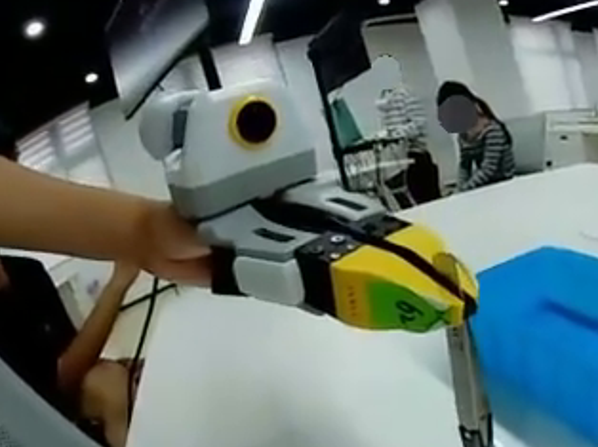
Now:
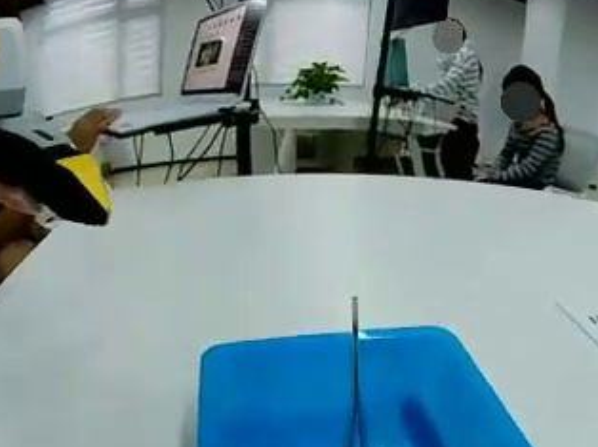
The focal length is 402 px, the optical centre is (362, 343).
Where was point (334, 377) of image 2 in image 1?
[510, 296]
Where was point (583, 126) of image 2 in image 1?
[516, 112]
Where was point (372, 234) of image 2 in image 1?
hidden
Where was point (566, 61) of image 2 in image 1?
[476, 60]
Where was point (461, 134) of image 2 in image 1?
[420, 164]
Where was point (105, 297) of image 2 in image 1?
[276, 343]
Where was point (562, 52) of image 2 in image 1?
[469, 52]
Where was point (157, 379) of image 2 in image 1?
[382, 358]
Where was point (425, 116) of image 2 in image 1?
[383, 161]
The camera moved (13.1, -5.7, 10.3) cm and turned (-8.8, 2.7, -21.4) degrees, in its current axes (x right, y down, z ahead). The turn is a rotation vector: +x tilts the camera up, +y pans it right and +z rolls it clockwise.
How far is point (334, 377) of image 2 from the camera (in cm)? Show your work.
In image 1: (510, 296)
Lens distortion: too large to triangulate
Estimated depth: about 19.7 cm
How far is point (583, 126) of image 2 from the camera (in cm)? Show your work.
In image 1: (516, 112)
Lens distortion: too large to triangulate
Estimated depth: about 319.3 cm
